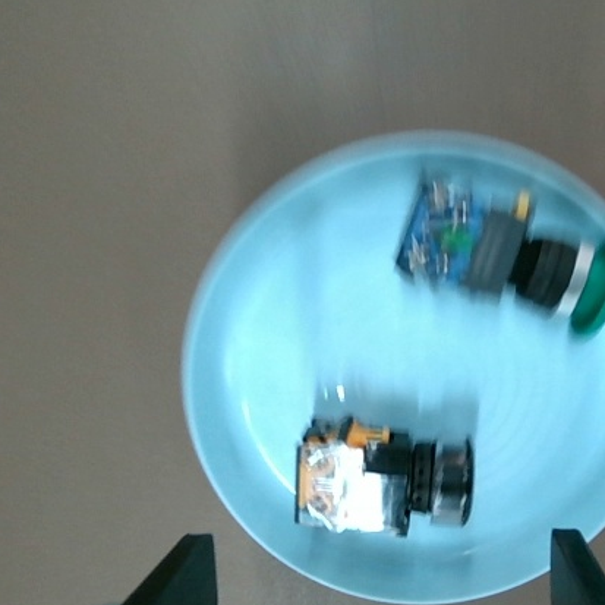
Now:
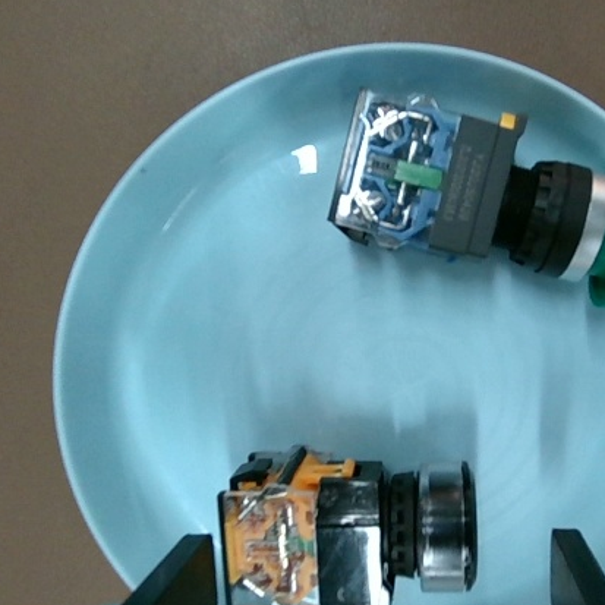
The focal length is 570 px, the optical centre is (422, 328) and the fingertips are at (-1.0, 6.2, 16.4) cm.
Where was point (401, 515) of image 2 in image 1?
[422, 470]
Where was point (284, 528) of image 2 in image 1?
[338, 472]
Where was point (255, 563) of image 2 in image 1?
[317, 495]
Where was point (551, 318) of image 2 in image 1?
[540, 342]
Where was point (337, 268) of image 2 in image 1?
[389, 292]
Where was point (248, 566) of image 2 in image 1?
[312, 496]
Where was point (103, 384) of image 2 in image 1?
[213, 364]
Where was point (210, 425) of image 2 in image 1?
[284, 395]
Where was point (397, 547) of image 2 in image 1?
[417, 492]
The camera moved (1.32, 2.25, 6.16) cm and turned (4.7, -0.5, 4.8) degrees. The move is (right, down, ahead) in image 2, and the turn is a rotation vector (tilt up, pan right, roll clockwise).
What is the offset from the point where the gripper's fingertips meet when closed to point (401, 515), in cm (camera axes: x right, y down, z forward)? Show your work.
Match in image 1: (422, 470)
Lens distortion: small
With the camera's turn undone = (422, 470) rotated by (-4.7, 0.5, -4.8) degrees = (441, 520)
Shift in x = 441 - 401 = 40 px
Pixels from centre = 441 - 422 = 19 px
Depth = (focal length * move right - pixels from centre * move ahead) / shift = (570 * 1.32 - 19 * 6.16) / 40 = (752.4 - 117.04) / 40 = 635.36 / 40 = 15.9 cm
Right of the camera = (x - centre x) * depth / focal length = (401 - 422) * 15.9 / 570 = -0.6 cm
Down from the camera = (y - centre y) * depth / focal length = (515 - 328) * 15.9 / 570 = 5.2 cm
From the fingertips = (right, down, depth) - fingertips = (-0.6, 5.2, 15.9) - (-1.0, 6.2, 16.4) = (0.4, -1.0, -0.5) cm
Would closing now pinch that exact spot? maybe
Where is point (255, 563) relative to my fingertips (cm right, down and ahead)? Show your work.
Match in image 1: (317, 495)
Lens distortion: small
With the camera's turn undone = (317, 495) rotated by (-4.7, 0.5, -4.8) degrees = (336, 555)
Shift in x = 336 - 255 = 81 px
Pixels from centre = 336 - 422 = -86 px
Depth = (focal length * move right - pixels from centre * move ahead) / shift = (570 * 1.32 - (-86) * 6.16) / 81 = (752.4 - (-529.76)) / 81 = 1282.16 / 81 = 15.8 cm
Right of the camera = (x - centre x) * depth / focal length = (255 - 422) * 15.8 / 570 = -4.6 cm
Down from the camera = (y - centre y) * depth / focal length = (563 - 328) * 15.8 / 570 = 6.5 cm
From the fingertips = (right, down, depth) - fingertips = (-4.6, 6.5, 15.8) - (-1.0, 6.2, 16.4) = (-3.6, 0.3, -0.6) cm
Would closing now pinch that exact spot? maybe
